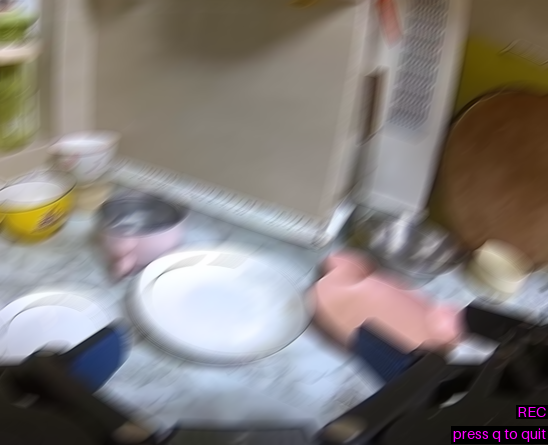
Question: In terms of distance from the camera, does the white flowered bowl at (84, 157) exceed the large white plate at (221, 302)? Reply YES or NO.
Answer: YES.

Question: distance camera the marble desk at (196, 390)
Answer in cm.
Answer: Measured from the camera, the marble desk at (196, 390) is 30.0 cm away.

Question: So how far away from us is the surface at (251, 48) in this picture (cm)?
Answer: The camera sees the surface at (251, 48) at a depth of 43.7 cm.

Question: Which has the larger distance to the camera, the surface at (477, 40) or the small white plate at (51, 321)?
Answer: As for the surface at (477, 40) and the small white plate at (51, 321), the farther away is the surface at (477, 40).

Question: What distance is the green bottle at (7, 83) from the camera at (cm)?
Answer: The distance between the camera and the green bottle at (7, 83) comes out to 42.2 cm.

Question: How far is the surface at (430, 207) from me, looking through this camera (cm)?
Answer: Along the camera's viewing axis, the surface at (430, 207) is 68.1 cm out.

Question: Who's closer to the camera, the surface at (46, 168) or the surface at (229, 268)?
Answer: Comparing the surface at (46, 168) and the surface at (229, 268), the smaller distance from the camera belongs to the surface at (229, 268).

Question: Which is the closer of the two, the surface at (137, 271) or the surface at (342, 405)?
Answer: Between the surface at (137, 271) and the surface at (342, 405), the one closer to the camera is the surface at (342, 405).

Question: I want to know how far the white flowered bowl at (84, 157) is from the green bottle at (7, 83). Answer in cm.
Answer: The actual distance between the white flowered bowl at (84, 157) and the green bottle at (7, 83) is close to 19.7 cm.

